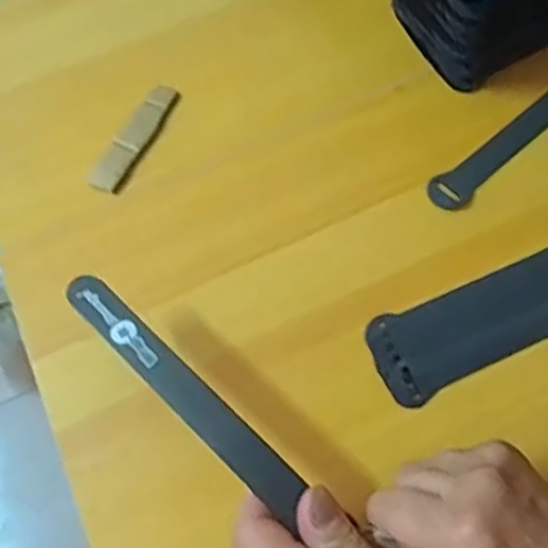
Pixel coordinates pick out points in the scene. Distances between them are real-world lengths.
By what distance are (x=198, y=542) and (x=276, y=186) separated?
0.225 meters

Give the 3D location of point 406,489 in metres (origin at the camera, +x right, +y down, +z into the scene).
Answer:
(0.061, 0.098, 0.320)

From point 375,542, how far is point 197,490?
0.349ft

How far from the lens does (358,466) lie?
0.386 metres

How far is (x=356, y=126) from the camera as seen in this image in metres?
0.482

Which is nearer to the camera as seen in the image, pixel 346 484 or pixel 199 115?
pixel 346 484

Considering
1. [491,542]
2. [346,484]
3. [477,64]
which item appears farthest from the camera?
[477,64]

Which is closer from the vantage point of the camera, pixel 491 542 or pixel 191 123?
pixel 491 542

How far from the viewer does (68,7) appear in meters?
0.547

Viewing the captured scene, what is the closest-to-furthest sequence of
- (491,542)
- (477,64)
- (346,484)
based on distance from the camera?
(491,542) < (346,484) < (477,64)

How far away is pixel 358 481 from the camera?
38.1 cm

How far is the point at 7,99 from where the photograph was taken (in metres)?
0.496

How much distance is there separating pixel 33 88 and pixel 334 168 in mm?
217

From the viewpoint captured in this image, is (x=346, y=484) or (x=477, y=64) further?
(x=477, y=64)

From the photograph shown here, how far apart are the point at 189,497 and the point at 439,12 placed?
0.323 m

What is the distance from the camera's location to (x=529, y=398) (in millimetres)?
404

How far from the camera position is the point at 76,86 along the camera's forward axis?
503 millimetres

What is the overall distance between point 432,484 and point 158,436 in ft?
0.522

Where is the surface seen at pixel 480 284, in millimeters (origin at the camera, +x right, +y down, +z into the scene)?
(125, 6, 414)

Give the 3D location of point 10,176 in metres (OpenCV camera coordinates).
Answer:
(-0.172, -0.064, 0.475)

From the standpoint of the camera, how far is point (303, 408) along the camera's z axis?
0.406 m

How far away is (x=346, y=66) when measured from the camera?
1.634ft

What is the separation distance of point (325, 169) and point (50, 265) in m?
0.188
